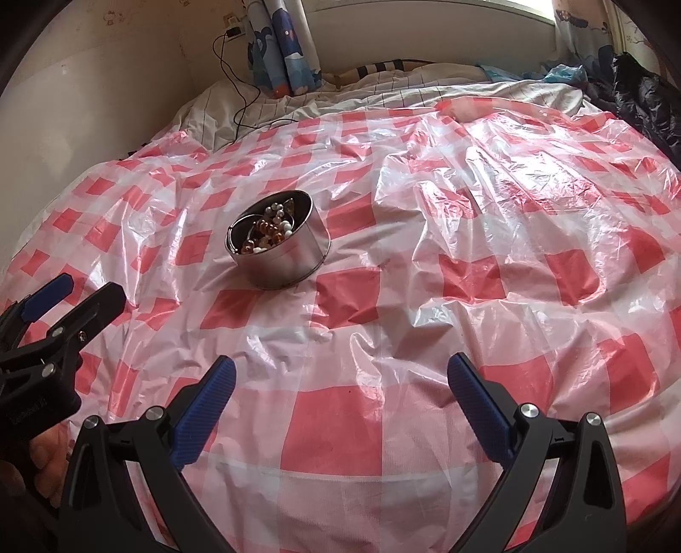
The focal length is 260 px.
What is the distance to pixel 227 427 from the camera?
0.482ft

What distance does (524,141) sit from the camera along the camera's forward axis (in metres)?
0.339

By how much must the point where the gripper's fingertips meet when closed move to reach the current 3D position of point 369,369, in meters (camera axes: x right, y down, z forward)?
(0.016, 0.015, 0.025)

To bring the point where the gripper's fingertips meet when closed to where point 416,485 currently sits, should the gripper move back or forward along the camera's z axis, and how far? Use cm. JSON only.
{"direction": "back", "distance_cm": 3.0}

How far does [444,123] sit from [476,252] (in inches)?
15.04

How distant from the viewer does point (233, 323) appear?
21.5cm

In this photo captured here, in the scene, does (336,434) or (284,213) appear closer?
(336,434)

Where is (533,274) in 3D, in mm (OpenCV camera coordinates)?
(164, -9, 180)

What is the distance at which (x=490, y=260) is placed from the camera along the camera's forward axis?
0.198 metres

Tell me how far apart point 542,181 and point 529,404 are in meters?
0.315

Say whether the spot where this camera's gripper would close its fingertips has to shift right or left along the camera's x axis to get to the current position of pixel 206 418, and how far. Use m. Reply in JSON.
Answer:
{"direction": "left", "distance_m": 0.050}

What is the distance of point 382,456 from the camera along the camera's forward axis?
0.374 feet

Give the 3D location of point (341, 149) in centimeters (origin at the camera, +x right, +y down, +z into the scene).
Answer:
(0.0, -24.6, 43.0)

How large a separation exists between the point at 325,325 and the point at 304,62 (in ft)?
3.193

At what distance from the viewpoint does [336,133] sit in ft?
1.604

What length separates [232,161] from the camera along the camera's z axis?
0.514 meters

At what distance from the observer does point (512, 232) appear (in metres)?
0.209

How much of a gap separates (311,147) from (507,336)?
475 millimetres

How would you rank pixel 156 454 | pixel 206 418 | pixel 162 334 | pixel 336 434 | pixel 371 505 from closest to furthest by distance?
pixel 156 454 < pixel 206 418 < pixel 371 505 < pixel 336 434 < pixel 162 334

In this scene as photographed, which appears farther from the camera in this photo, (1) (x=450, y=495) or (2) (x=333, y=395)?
(2) (x=333, y=395)

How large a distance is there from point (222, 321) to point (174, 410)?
163 mm

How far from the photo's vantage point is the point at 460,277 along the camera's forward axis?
0.642 feet

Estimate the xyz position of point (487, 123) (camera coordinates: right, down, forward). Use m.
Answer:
(0.299, -0.332, 0.401)

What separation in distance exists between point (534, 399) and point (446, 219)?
0.597ft

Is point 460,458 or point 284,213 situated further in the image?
point 284,213

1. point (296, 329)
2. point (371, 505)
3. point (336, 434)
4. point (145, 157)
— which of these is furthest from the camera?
point (145, 157)

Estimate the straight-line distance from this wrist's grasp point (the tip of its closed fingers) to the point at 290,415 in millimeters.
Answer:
60
